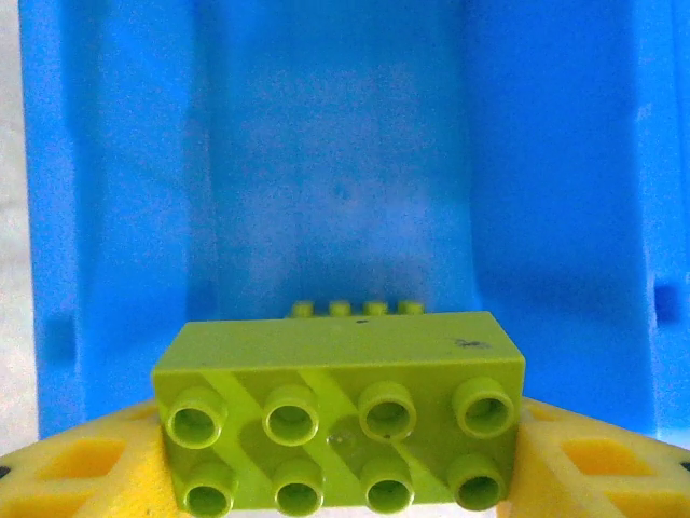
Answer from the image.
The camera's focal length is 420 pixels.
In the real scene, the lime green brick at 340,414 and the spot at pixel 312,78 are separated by 17.6 centimetres, point to point.
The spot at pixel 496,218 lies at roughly 18.1 centimetres from the camera.
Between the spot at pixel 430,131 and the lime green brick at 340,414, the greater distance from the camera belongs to the spot at pixel 430,131.
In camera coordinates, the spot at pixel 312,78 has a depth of 20.5 centimetres.
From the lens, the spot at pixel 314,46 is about 20.5 centimetres away.
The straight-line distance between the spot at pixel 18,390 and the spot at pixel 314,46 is 21.9 centimetres.
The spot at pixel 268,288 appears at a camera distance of 20.4 centimetres.
